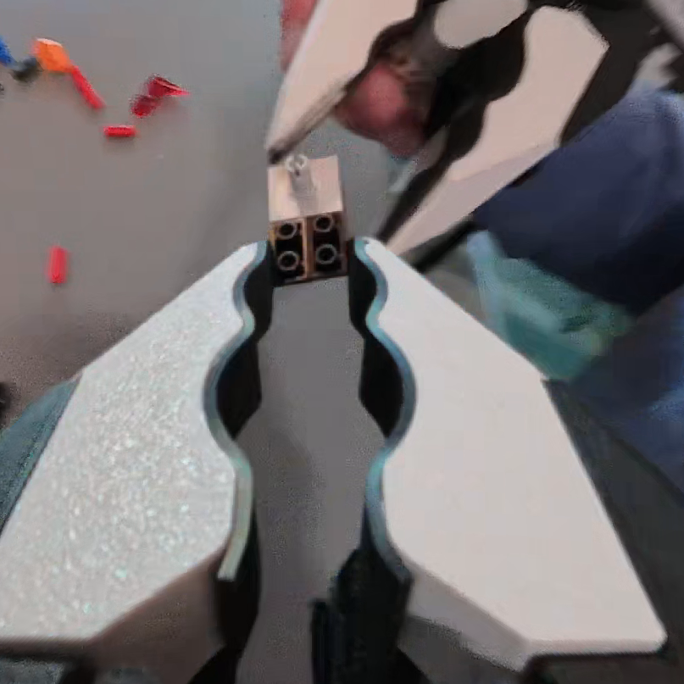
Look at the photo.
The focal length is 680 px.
Between pixel 229,100 and pixel 653,56, which is further from where the shot was taken?
A) pixel 653,56
B) pixel 229,100
=> A
Compute the depth of pixel 668,239 in camera coordinates.
A) 14 in
B) 7 in
C) 29 in
D) 3 in
=> A
Tell me which of pixel 597,293 and pixel 159,216 is more distant from the lens.
A) pixel 159,216
B) pixel 597,293
=> B
How far away does pixel 113,36 sit from the point where this was shot?
A) 25 in
B) 13 in
C) 7 in
=> B
What is the depth value of pixel 216,172?
A) 6 in
B) 13 in
=> B
